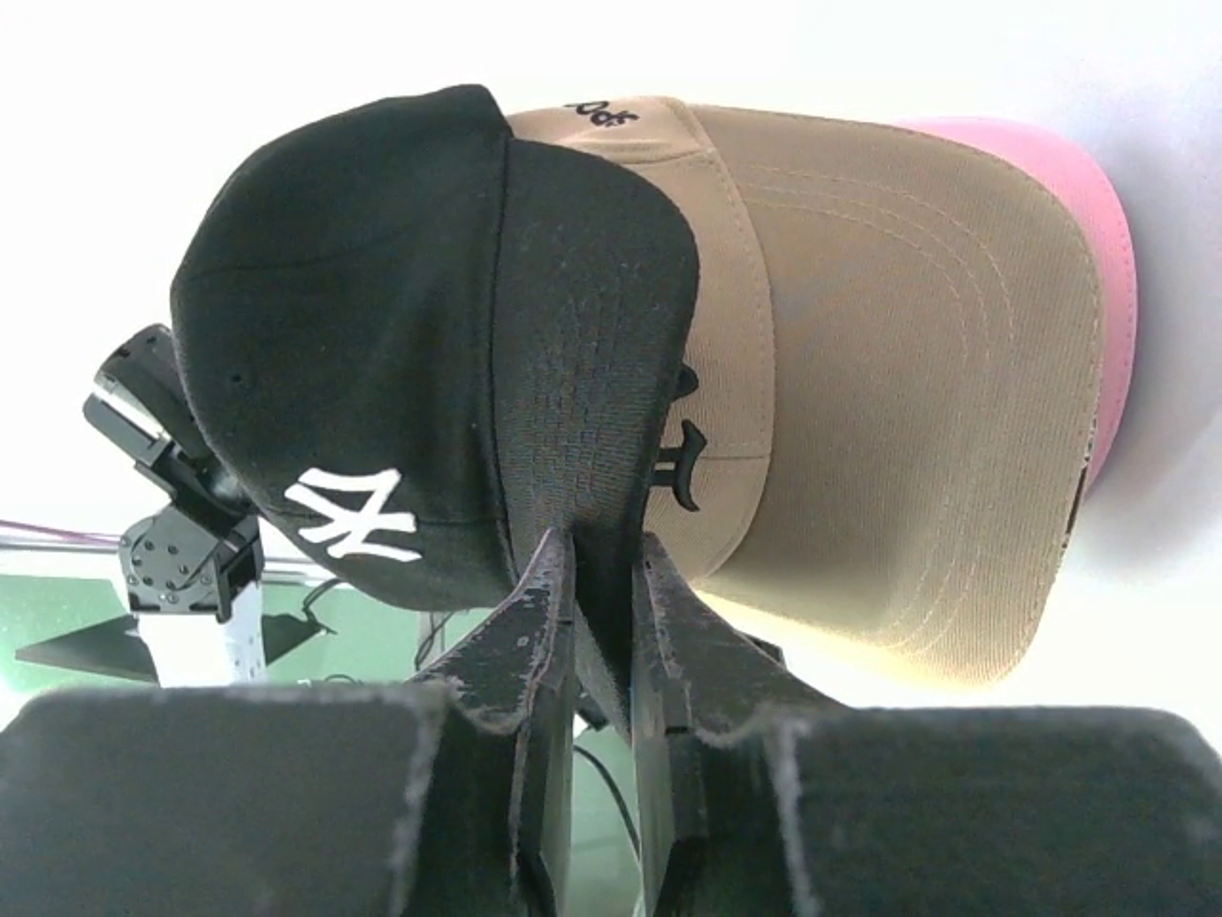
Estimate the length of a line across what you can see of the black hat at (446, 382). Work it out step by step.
Physical size: about 11.7 cm
Endpoints: (353, 585), (556, 148)
Size in the image = sqrt((556 - 353)^2 + (585 - 148)^2) = 482 px
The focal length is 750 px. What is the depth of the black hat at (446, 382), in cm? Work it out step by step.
Depth = focal length * physical size / size in the image = 750 * 11.7 / 482 = 18.2 cm
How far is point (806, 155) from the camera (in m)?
0.19
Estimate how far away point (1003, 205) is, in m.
0.17
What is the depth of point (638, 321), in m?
0.15
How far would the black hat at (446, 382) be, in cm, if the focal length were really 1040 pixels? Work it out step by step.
Depth = focal length * physical size / size in the image = 1040 * 11.7 / 482 = 25.2 cm
